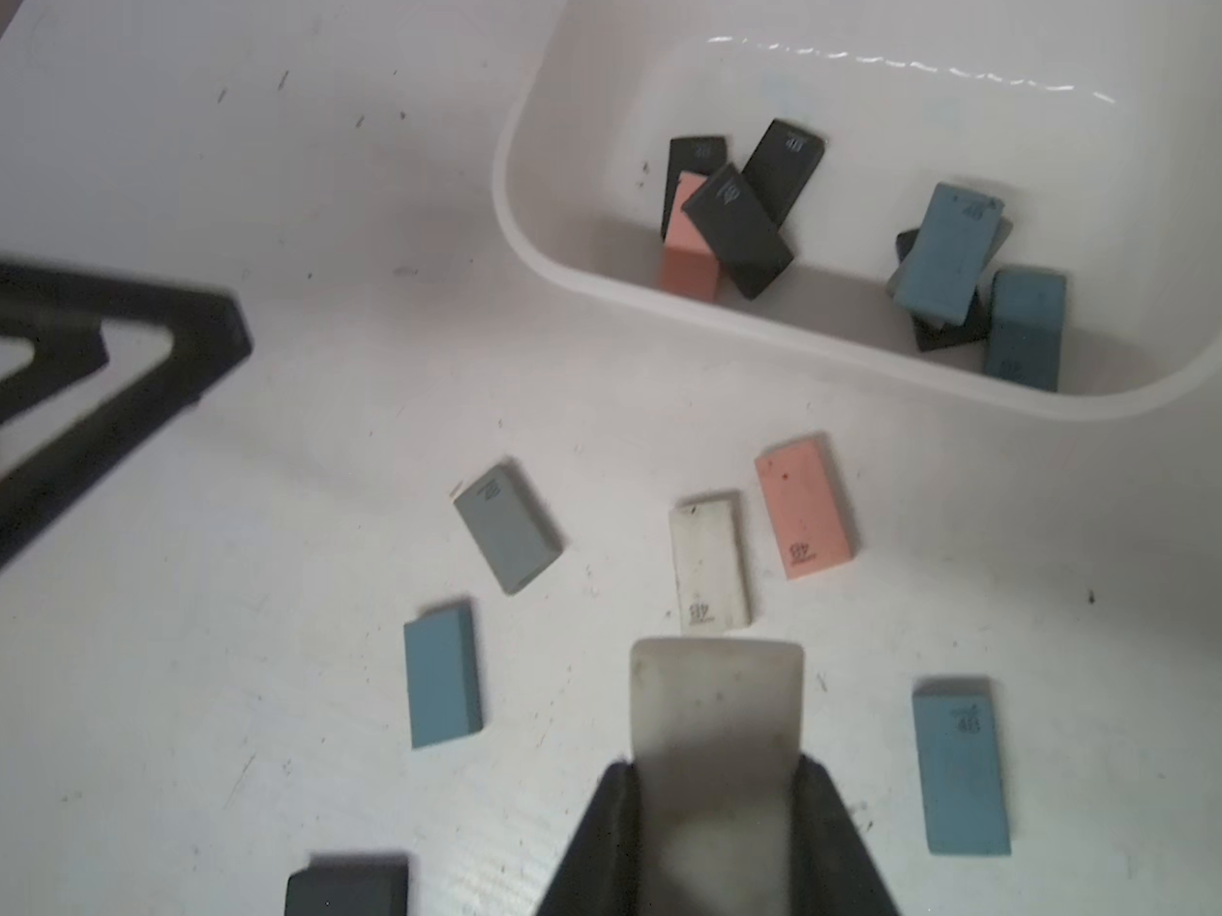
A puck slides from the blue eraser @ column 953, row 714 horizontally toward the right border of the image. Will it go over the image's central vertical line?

no

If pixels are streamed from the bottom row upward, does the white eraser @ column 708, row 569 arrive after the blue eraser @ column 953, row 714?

yes

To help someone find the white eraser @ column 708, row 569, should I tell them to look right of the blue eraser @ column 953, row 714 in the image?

no

